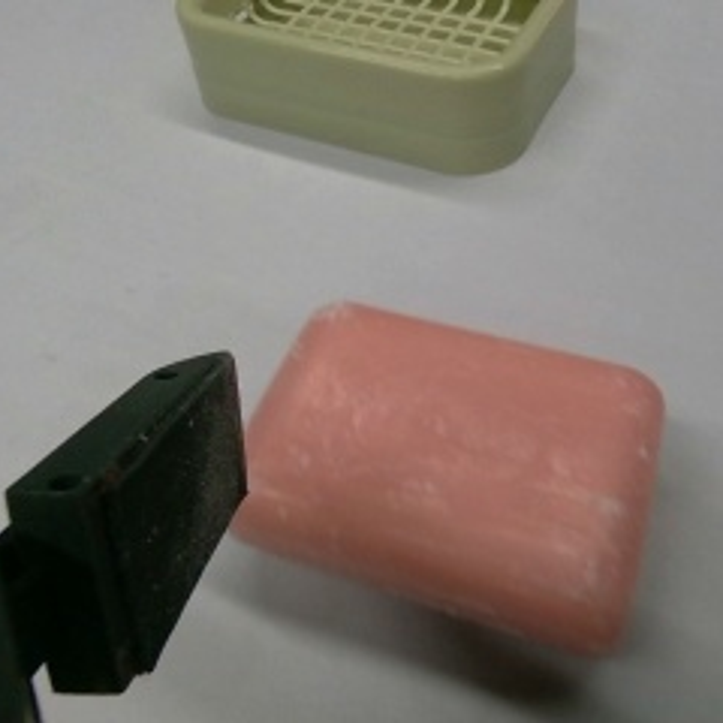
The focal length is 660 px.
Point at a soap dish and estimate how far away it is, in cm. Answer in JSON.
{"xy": [420, 82], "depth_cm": 18.8}
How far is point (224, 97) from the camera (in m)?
0.222
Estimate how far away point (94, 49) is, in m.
0.260
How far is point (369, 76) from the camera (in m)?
0.193
